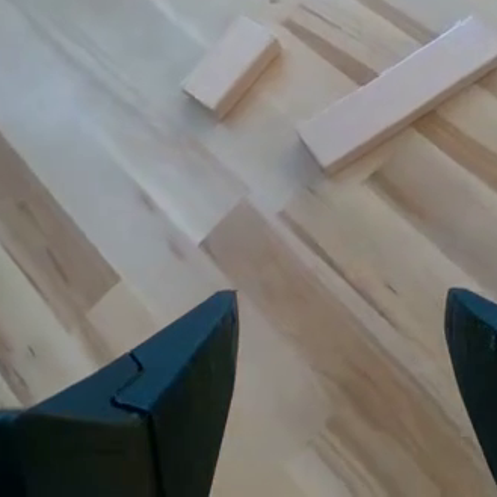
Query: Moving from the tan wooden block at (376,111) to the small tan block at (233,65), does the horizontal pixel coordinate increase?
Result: No.
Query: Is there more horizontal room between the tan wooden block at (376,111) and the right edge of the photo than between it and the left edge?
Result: No.
